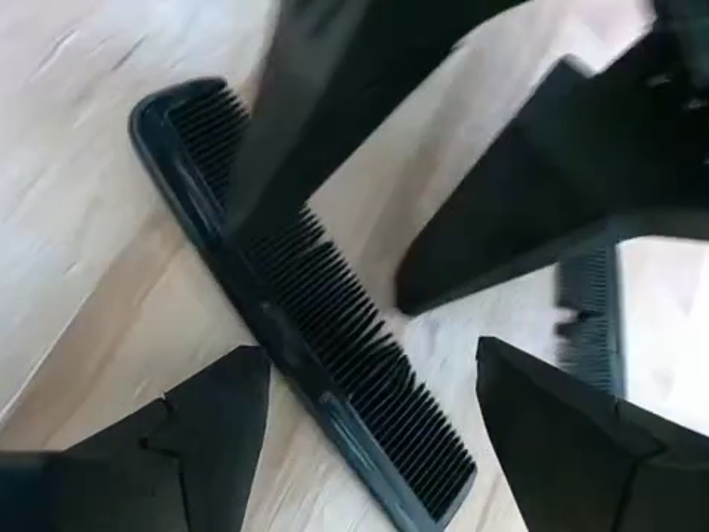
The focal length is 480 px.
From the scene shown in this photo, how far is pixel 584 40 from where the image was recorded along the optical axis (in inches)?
6.95

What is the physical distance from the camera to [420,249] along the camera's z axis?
121 mm

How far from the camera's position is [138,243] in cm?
9.6

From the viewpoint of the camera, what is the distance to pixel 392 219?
128 millimetres

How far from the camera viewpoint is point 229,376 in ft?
0.27

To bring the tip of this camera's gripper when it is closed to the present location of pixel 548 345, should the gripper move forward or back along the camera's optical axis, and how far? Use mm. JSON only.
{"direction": "forward", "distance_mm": 45}

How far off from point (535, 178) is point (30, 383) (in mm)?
108

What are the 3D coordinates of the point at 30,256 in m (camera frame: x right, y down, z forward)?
(-0.061, -0.002, 0.086)

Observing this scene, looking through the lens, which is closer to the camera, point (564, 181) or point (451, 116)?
point (564, 181)

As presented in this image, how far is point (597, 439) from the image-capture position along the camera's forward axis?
6.7 centimetres

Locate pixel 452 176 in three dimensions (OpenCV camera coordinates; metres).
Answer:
(0.028, -0.026, 0.140)

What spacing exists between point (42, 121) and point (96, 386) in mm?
52

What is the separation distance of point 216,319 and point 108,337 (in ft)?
0.07

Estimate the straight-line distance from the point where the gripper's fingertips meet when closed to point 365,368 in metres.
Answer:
0.01

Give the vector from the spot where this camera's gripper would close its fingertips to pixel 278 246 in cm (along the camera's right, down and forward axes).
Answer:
(-2.1, -2.5, 0.1)

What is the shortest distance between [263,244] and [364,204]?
0.03 metres

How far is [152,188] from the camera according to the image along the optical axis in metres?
0.10

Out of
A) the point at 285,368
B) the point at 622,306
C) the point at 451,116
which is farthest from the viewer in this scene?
the point at 622,306

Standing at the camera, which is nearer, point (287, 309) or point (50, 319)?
point (50, 319)

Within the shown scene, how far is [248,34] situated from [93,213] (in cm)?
5.6

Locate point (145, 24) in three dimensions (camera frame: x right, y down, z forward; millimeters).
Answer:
(-45, -52, 100)

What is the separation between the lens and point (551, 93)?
0.11m

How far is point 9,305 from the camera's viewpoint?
0.275 ft

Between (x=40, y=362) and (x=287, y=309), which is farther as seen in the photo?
(x=287, y=309)

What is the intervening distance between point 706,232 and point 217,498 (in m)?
0.10

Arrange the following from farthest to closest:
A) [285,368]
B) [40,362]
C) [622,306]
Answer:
[622,306] → [285,368] → [40,362]

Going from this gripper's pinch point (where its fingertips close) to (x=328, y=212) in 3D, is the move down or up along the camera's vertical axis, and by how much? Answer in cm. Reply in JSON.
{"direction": "up", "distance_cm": 3.4}
